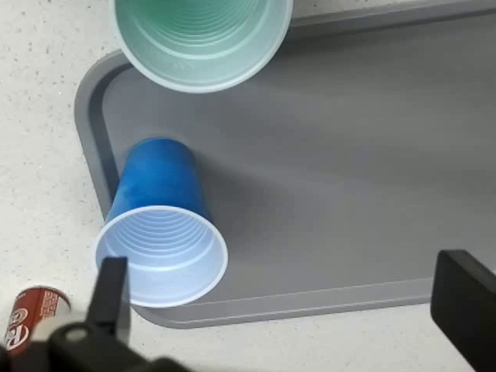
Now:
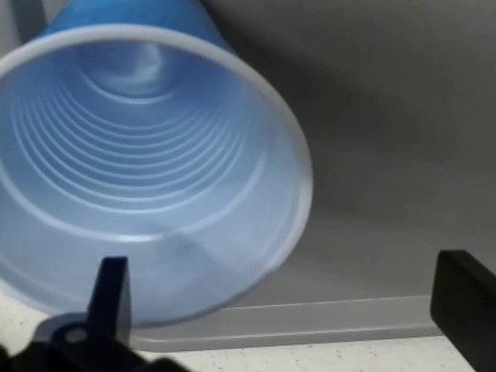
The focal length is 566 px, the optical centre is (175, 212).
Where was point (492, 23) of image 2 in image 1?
[337, 149]
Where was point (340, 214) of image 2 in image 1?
[279, 244]
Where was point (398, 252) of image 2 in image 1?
[317, 263]
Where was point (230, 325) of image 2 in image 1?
[225, 311]
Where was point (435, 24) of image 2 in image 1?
[308, 151]
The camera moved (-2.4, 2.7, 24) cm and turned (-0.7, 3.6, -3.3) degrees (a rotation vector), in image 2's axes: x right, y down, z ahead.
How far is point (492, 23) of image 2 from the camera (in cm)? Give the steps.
In image 1: (337, 149)
Lens distortion: small
Without the rotation = (337, 149) rotated by (0.7, -3.6, 3.3) degrees = (303, 151)
Disparity in x = 303 − 492 = -189 px
Pixels from centre = 303 − 175 = 128 px
Depth = (focal length × move right − pixels from centre × move ahead) / disparity = (566 × (-2.4) − 128 × 24) / (-189) = (-1358.4 − 3072) / (-189) = -4430.4 / (-189) = 23.4 cm
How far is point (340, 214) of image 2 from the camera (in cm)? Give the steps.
In image 1: (279, 244)
Lens distortion: small
Without the rotation = (279, 244) rotated by (0.7, -3.6, 3.3) degrees = (241, 242)
Disparity in x = 241 − 340 = -99 px
Pixels from centre = 241 − 175 = 66 px
Depth = (focal length × move right − pixels from centre × move ahead) / disparity = (566 × (-2.4) − 66 × 24) / (-99) = (-1358.4 − 1584) / (-99) = -2942.4 / (-99) = 29.7 cm
